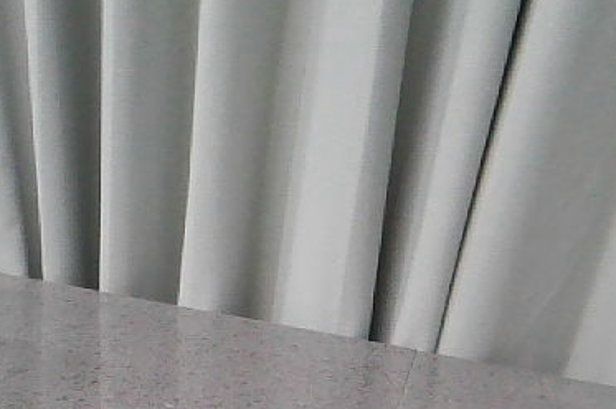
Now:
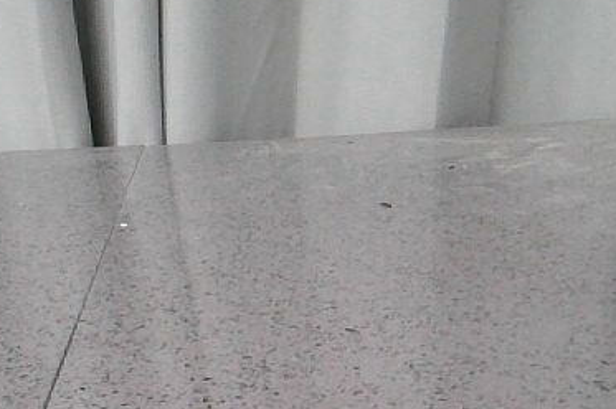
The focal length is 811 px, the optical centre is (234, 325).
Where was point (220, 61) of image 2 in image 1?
[509, 293]
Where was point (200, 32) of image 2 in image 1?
[497, 265]
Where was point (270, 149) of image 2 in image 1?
[540, 388]
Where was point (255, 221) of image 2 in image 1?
out of view
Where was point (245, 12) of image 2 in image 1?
[545, 254]
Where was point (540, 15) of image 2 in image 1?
out of view
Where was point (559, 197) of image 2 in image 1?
out of view
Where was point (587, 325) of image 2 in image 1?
out of view
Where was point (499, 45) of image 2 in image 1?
out of view
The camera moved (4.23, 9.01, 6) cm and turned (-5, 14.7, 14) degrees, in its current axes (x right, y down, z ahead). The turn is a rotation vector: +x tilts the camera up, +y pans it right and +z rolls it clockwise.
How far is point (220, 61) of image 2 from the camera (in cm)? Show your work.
Same point in image 1: (509, 293)
Lens distortion: small
With the camera's turn undone = (509, 293) rotated by (5, -14.7, -14) degrees = (271, 187)
Shift in y = 187 - 61 = 126 px
Pixels from centre = 187 - 325 = -138 px
Depth = (focal length × move down - pixels from centre × move ahead) / shift = (811 × 9.01 - (-138) × 6) / 126 = (7307.11 - (-828)) / 126 = 8135.11 / 126 = 64.6 cm
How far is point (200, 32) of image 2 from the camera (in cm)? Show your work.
Same point in image 1: (497, 265)
Lens distortion: small
With the camera's turn undone = (497, 265) rotated by (5, -14.7, -14) degrees = (254, 163)
Shift in y = 163 - 32 = 131 px
Pixels from centre = 163 - 325 = -162 px
Depth = (focal length × move down - pixels from centre × move ahead) / shift = (811 × 9.01 - (-162) × 6) / 131 = (7307.11 - (-972)) / 131 = 8279.11 / 131 = 63.2 cm
